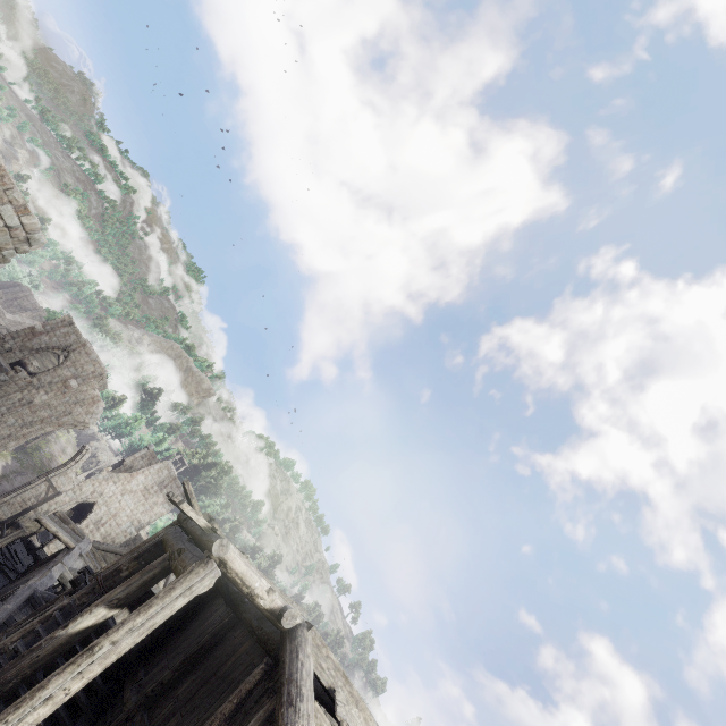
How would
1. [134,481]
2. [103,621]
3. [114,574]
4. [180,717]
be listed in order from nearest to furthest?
1. [180,717]
2. [103,621]
3. [114,574]
4. [134,481]

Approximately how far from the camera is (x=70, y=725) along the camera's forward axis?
730cm

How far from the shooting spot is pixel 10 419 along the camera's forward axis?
1094 inches

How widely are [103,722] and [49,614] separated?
2.61 metres

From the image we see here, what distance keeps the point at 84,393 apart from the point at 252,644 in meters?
32.0

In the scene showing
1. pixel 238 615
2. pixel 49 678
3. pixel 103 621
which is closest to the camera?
pixel 49 678

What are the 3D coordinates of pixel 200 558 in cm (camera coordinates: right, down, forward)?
(-294, 354, 657)

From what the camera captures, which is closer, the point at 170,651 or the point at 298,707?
the point at 298,707

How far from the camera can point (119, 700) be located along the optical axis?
25.8 ft

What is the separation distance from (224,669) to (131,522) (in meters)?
29.8

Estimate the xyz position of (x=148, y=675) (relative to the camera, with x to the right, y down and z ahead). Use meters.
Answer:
(-4.85, 7.05, 8.19)

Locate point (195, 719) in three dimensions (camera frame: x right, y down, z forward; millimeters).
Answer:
(-2839, 6054, 6160)

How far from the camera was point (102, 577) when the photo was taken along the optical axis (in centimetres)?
899

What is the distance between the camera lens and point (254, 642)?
7.27 m

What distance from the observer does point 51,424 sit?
95.3 feet

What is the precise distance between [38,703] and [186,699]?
2755mm

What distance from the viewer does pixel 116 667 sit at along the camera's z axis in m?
8.63

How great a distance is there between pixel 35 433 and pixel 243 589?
3224cm

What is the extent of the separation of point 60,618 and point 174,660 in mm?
2662

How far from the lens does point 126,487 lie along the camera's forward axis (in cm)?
3088

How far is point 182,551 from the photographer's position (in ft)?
24.8

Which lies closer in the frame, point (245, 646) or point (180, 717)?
point (180, 717)

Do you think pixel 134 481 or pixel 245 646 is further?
pixel 134 481
